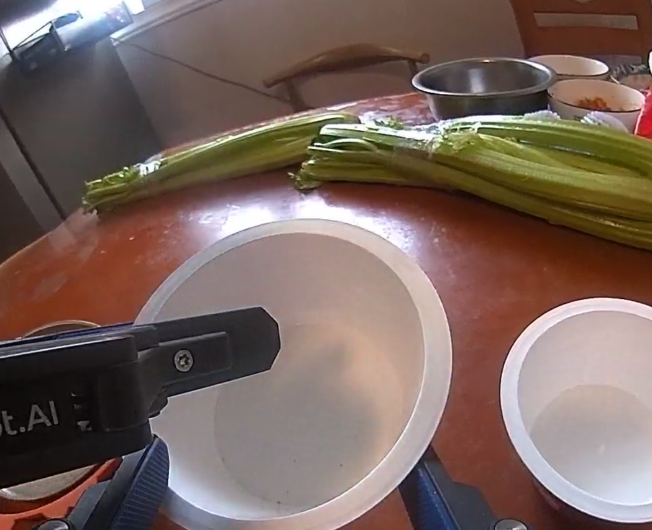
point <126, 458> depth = 9.2 centimetres
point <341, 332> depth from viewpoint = 16.5 centimetres
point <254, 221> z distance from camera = 44.0 centimetres
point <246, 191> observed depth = 50.1 centimetres
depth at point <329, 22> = 116.8 centimetres
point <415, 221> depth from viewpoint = 36.7 centimetres
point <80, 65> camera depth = 102.8 centimetres
